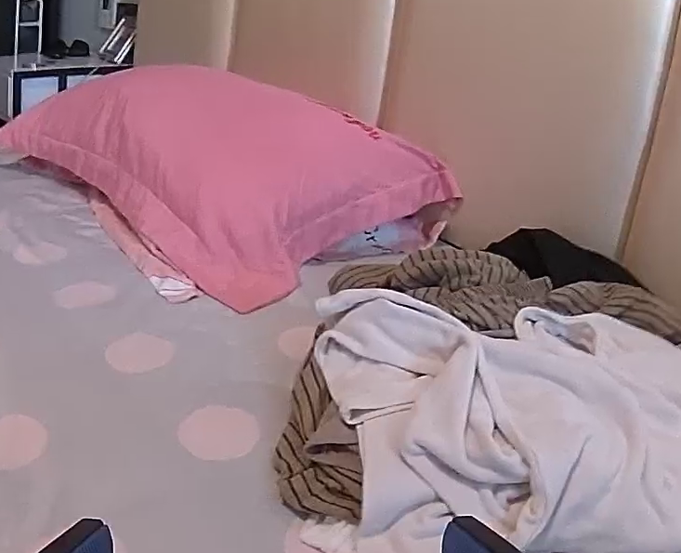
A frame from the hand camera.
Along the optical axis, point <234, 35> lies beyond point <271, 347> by 72.1 cm.
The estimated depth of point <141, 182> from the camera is 95.1 cm.
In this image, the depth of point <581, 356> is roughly 60.0 cm.
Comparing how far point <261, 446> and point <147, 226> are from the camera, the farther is point <147, 226>.
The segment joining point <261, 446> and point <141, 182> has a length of 53.3 cm.
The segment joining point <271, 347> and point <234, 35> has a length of 94.7 cm.
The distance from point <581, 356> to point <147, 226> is 57.0 cm.
